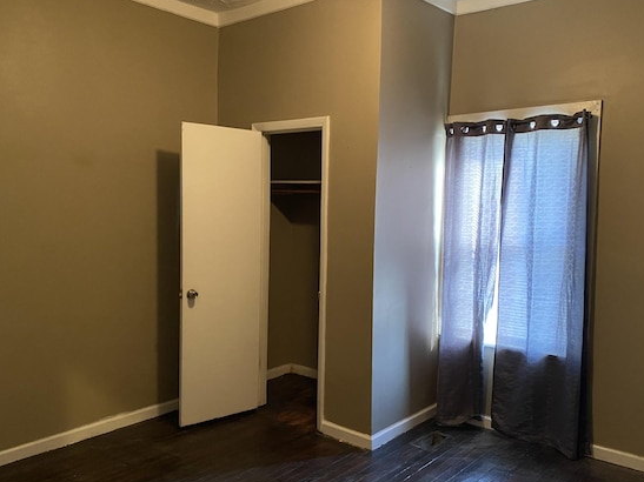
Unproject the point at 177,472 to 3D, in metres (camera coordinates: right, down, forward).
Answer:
(-0.79, 1.26, 3.20)

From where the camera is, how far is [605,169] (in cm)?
333

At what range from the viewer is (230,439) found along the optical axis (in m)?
3.66

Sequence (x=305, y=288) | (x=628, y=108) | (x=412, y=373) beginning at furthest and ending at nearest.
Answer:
(x=305, y=288) → (x=412, y=373) → (x=628, y=108)

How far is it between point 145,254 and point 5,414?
1230mm

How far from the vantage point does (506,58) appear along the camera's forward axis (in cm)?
370

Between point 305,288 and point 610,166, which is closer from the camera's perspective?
point 610,166

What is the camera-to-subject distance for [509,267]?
142 inches

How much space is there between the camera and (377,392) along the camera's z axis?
11.7ft

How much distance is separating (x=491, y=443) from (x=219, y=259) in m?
2.08

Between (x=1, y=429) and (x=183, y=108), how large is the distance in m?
2.28

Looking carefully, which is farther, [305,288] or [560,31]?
[305,288]

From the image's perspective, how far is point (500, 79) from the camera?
372cm

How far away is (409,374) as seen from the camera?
3.80 meters

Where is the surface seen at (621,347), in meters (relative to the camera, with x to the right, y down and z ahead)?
(1.70, 0.61, 3.29)

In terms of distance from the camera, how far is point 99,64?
3.62 metres

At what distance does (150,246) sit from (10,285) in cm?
91

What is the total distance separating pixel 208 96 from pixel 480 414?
292 centimetres

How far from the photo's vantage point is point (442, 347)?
3.91 meters

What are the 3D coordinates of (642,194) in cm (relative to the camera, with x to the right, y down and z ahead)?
(177, -26, 321)

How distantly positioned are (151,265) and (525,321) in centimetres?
245

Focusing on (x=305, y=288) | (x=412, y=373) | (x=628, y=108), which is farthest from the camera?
(x=305, y=288)
